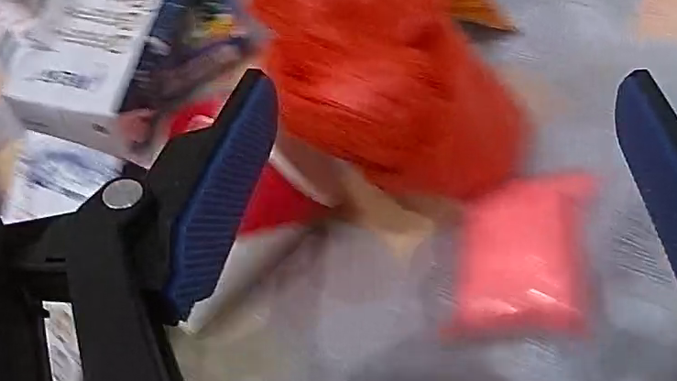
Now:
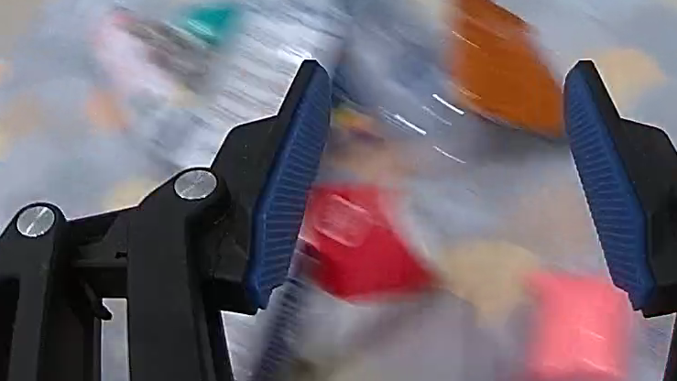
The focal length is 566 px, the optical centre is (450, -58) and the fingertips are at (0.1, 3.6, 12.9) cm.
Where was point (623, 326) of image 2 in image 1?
[580, 248]
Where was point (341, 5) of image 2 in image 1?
out of view
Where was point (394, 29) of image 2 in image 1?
out of view
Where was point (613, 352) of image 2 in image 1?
[571, 280]
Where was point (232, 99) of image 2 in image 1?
[79, 17]
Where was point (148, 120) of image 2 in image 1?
[6, 61]
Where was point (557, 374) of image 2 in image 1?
[504, 311]
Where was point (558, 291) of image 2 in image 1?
[492, 211]
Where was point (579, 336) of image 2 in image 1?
[525, 264]
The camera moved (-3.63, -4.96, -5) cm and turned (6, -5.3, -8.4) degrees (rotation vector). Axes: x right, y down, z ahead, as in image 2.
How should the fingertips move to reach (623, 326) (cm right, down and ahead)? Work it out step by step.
Same point in image 1: (580, 248)
Lens distortion: too large to triangulate
Depth ≈ 19.2 cm
Right of the camera ≈ 7.4 cm
Down from the camera ≈ 16.4 cm
From the fingertips = (right, down, depth) − fingertips = (7.4, 16.4, 19.2) − (0.1, 3.6, 12.9) = (7.3, 12.8, 6.3) cm
Would the fingertips close on that exact spot? no
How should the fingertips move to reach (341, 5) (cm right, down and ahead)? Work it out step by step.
Same point in image 1: out of view, so can't triangulate
Depth ≈ 36.9 cm
Right of the camera ≈ -7.3 cm
Down from the camera ≈ 4.1 cm
From the fingertips = (right, down, depth) − fingertips = (-7.3, 4.1, 36.9) − (0.1, 3.6, 12.9) = (-7.4, 0.5, 24.0) cm
Would the fingertips close on that exact spot? no
